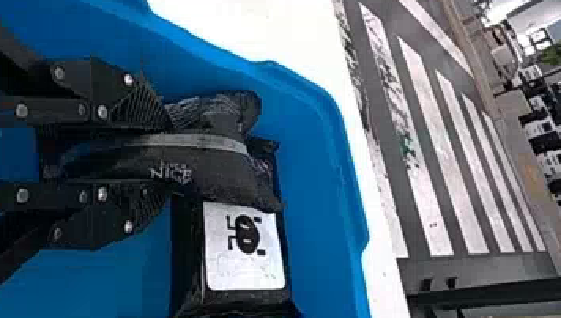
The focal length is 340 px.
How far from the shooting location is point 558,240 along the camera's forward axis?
4938 mm

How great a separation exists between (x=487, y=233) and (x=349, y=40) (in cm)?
201.9

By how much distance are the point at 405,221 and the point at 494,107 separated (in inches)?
172.18

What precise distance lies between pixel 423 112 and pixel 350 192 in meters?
2.950

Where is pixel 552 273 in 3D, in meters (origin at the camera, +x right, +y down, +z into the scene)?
(3.104, 1.306, 3.934)

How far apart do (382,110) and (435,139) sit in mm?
840

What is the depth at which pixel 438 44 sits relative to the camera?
429.0cm

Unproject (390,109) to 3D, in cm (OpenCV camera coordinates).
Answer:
(78.8, -35.9, 246.2)

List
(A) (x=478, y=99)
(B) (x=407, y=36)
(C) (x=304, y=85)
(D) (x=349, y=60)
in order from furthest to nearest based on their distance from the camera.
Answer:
(A) (x=478, y=99) > (B) (x=407, y=36) > (D) (x=349, y=60) > (C) (x=304, y=85)

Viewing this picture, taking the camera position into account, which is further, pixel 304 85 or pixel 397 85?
pixel 397 85

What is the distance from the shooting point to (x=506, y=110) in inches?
224.29

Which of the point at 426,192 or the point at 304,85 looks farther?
the point at 426,192

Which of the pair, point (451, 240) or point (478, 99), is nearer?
point (451, 240)

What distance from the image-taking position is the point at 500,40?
6951 millimetres

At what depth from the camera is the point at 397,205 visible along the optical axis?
2012 mm

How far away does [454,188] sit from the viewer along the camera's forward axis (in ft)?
9.083

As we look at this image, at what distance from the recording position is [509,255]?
10.208 feet

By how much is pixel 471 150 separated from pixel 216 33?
12.532ft

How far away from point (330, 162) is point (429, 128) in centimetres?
290.5

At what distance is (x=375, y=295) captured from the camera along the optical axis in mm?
324

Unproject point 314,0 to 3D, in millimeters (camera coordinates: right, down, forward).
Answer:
(48, -227, 483)

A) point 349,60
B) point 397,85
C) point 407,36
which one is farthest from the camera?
point 407,36

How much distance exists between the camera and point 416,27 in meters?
3.866
